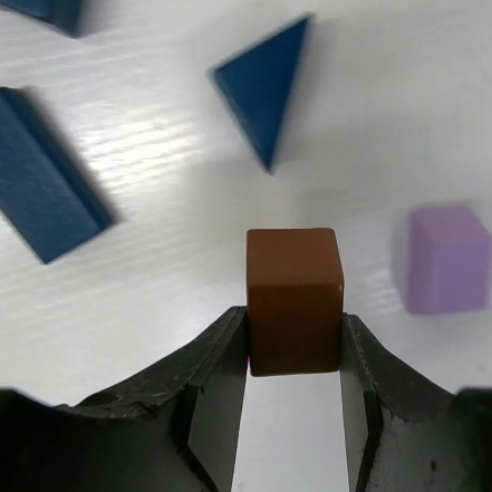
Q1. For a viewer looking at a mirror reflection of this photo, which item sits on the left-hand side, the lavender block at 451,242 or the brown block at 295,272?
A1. the lavender block

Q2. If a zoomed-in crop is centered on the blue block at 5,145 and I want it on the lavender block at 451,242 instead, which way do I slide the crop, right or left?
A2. right

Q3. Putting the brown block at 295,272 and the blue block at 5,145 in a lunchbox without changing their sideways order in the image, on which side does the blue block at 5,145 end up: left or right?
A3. left

